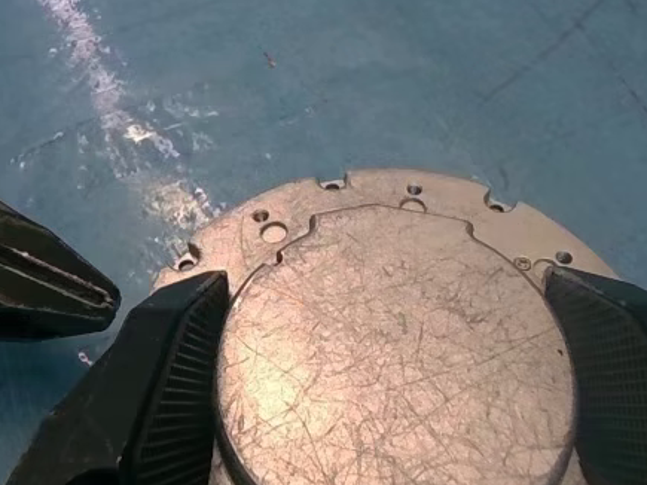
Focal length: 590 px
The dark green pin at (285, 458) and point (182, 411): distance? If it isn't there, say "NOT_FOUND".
NOT_FOUND

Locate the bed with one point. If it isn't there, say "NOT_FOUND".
NOT_FOUND

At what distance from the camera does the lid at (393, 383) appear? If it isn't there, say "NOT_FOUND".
87 millimetres

